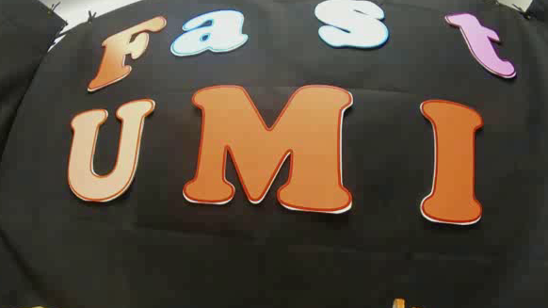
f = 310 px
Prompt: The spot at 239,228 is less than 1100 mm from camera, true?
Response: yes

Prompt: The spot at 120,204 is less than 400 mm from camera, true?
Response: no

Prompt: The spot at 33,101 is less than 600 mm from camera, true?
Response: no

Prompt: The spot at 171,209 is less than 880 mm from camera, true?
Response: yes

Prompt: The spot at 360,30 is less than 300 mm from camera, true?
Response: no

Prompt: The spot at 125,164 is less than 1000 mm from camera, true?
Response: yes

